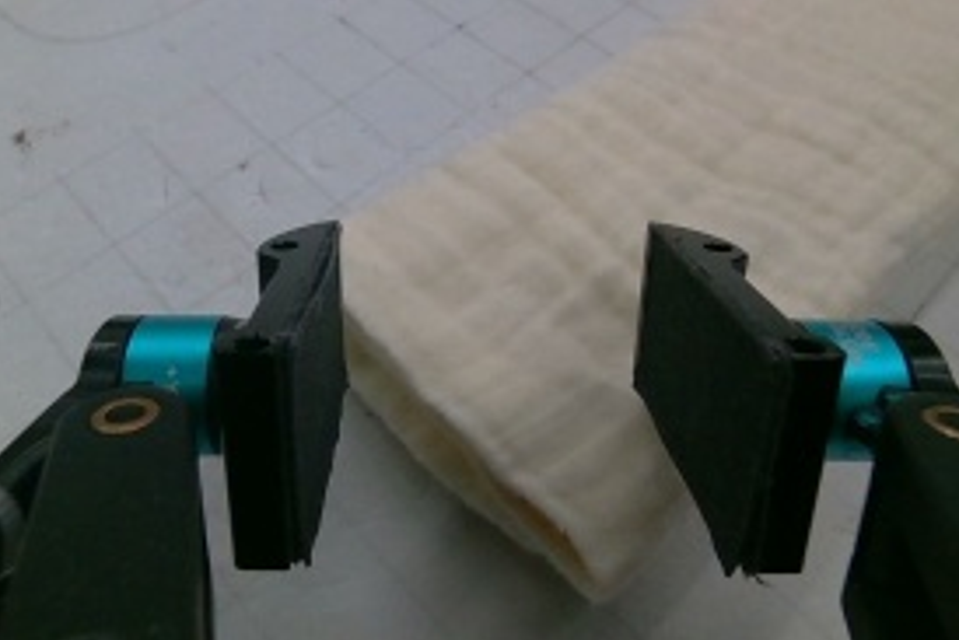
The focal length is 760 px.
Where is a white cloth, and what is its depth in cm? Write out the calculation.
Position in the image: (834, 113)
Endpoints: (675, 24), (927, 292)
Size in pixels = sqrt((927 - 675)^2 + (292 - 24)^2) = 368 px
True size: about 7.3 cm
Depth = focal length * true size / size in pixels = 760 * 7.3 / 368 = 15.1 cm
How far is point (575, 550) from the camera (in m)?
0.10
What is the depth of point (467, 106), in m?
0.18
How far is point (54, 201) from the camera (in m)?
0.16
